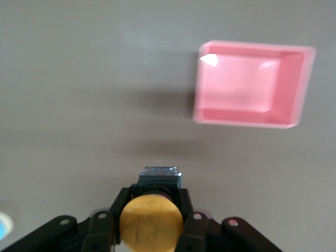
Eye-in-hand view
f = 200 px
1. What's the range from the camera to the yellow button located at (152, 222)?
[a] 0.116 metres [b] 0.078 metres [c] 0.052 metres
a
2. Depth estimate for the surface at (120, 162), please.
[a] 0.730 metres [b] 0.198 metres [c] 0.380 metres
c
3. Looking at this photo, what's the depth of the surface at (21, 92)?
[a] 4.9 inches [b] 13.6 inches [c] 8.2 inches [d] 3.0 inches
b
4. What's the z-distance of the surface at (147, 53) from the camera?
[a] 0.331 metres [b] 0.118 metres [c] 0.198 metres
a
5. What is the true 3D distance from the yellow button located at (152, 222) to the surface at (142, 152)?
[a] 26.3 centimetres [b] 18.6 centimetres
a
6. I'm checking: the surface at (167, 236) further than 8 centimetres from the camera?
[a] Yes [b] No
a
